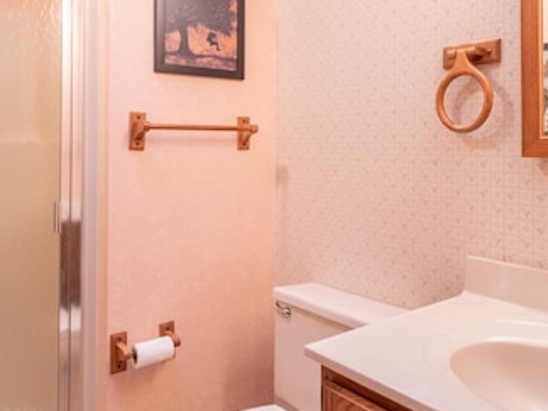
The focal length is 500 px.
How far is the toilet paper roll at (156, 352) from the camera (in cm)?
161.0
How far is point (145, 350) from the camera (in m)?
1.60
